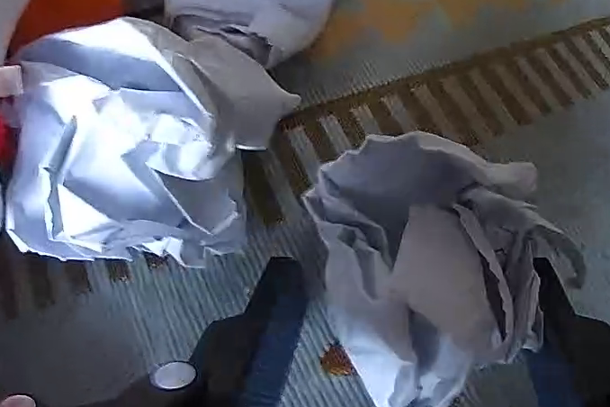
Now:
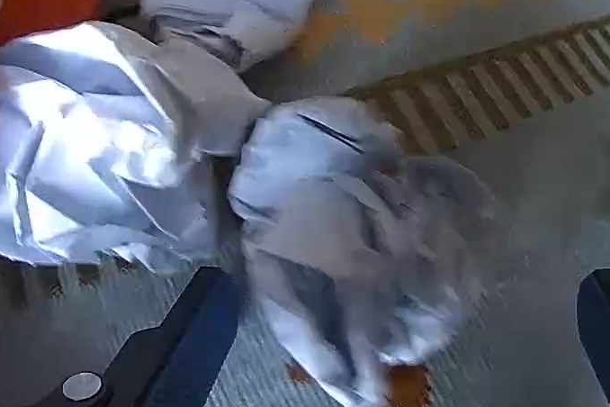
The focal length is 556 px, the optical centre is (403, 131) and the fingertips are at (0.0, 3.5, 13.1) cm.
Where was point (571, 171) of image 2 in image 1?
[591, 164]
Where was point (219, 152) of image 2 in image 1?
[250, 147]
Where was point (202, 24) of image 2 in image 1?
[228, 23]
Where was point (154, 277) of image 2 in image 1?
[184, 272]
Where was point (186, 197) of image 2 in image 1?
[219, 191]
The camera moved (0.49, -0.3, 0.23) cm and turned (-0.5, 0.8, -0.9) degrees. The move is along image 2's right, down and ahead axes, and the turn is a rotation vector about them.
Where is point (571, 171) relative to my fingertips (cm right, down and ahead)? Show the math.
Match in image 1: (591, 164)
Lens distortion: too large to triangulate
Depth ≈ 17.3 cm
Right of the camera ≈ 5.4 cm
Down from the camera ≈ 1.3 cm
Offset = (right, down, depth) − fingertips = (5.4, 1.3, 17.3) − (0.0, 3.5, 13.1) = (5.4, -2.2, 4.2) cm
Is that point where the fingertips would close? no
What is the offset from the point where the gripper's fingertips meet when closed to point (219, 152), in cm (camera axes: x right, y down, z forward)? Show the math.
Match in image 1: (250, 147)
Lens distortion: too large to triangulate
Depth ≈ 12.0 cm
Right of the camera = (x − centre x) × depth ÷ focal length = (219 − 403) × 12.0 ÷ 556 = -4.0 cm
Down from the camera = (y − centre y) × depth ÷ focal length = (152 − 131) × 12.0 ÷ 556 = 0.5 cm
Offset = (right, down, depth) − fingertips = (-4.0, 0.5, 12.0) − (0.0, 3.5, 13.1) = (-4.0, -3.0, -1.1) cm
Is that point where the fingertips would close? no
